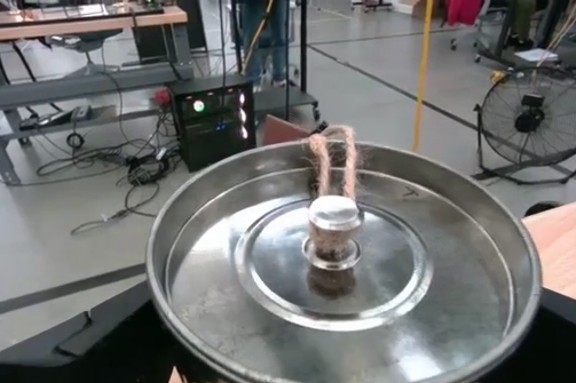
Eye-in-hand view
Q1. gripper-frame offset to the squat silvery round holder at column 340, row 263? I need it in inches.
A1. 0.1 to the right, 0.5 up, 0.6 back

